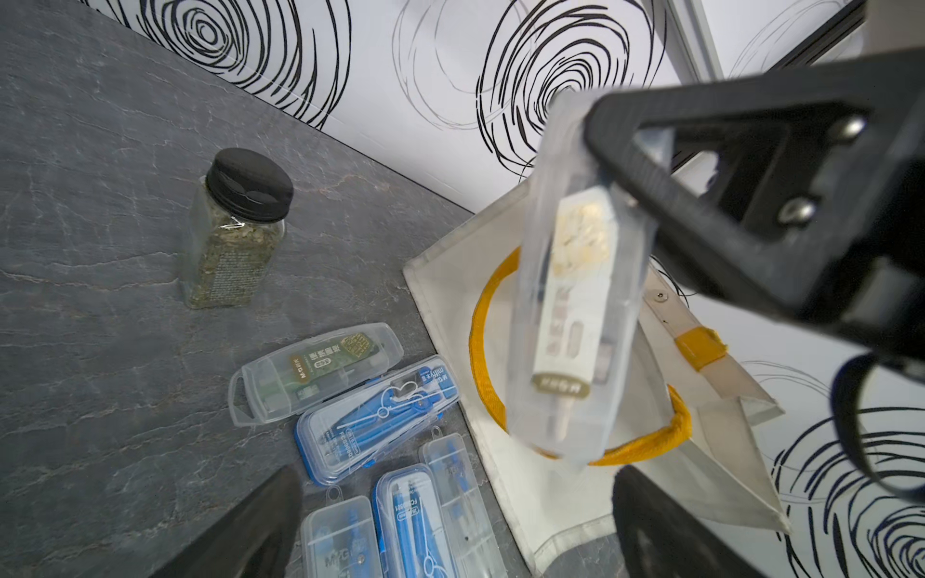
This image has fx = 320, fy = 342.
How far from the tips of my gripper is the blue case seen at (364, 422)?
A. 3.5 inches
B. 13.3 inches
C. 1.8 inches
D. 6.8 inches
=> D. 6.8 inches
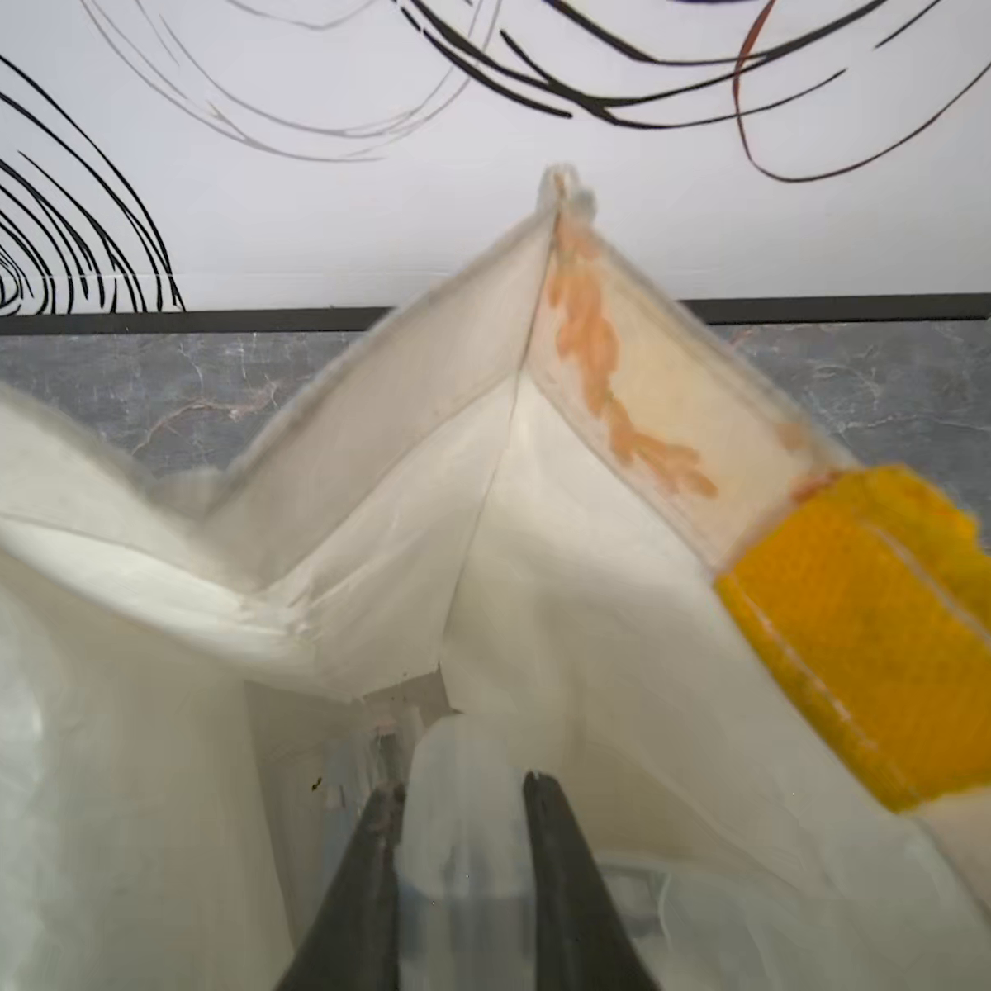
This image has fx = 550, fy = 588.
How far from the tips of my gripper is the bag seen at (32, 662)?
A. 0.7 inches
B. 6.0 inches
C. 1.4 inches
D. 2.9 inches
=> D. 2.9 inches
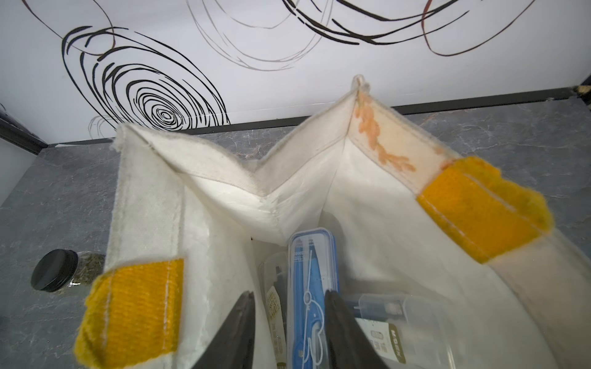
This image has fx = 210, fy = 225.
How far from the tips of my gripper is the spice jar seen at (66, 268)?
A. 4.5 inches
B. 2.8 inches
C. 11.6 inches
D. 7.2 inches
=> C. 11.6 inches
